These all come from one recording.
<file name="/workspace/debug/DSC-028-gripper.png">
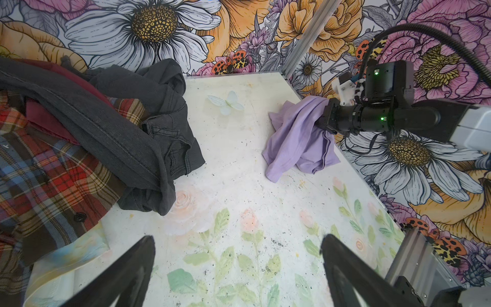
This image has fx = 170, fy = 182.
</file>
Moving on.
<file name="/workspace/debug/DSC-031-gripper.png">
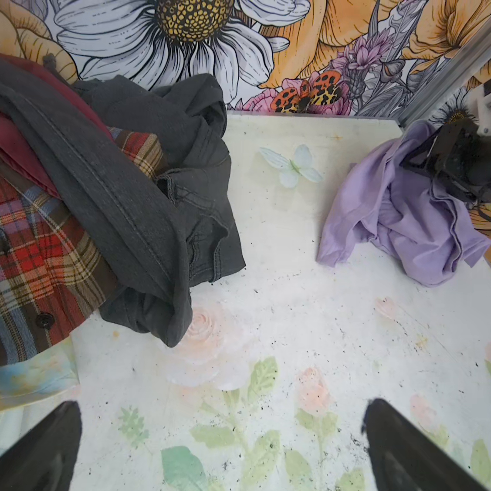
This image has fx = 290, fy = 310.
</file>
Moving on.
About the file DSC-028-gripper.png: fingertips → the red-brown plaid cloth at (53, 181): 26.3 cm.
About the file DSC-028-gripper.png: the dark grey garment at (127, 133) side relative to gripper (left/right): Left.
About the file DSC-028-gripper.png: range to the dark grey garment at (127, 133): 24.4 cm.
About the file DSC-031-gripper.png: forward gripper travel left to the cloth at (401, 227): 34.0 cm.
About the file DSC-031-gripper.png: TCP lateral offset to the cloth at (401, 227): Right: 26.7 cm.
